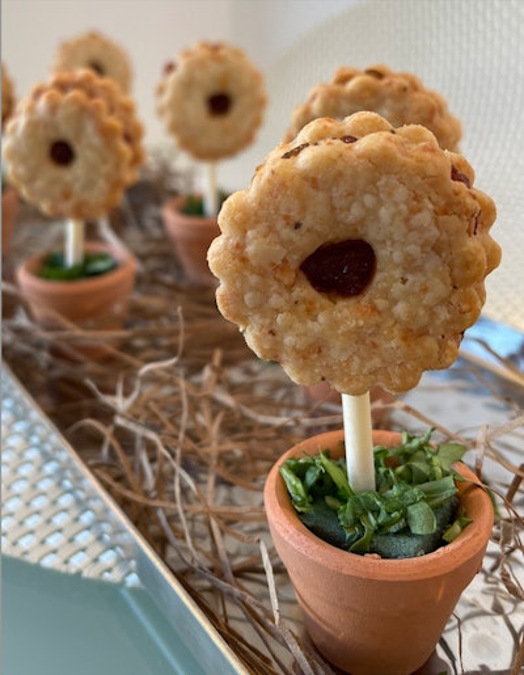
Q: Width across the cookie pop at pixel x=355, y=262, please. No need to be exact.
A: 0.04 meters.
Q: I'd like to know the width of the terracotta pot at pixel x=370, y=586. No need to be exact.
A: 0.04 meters.
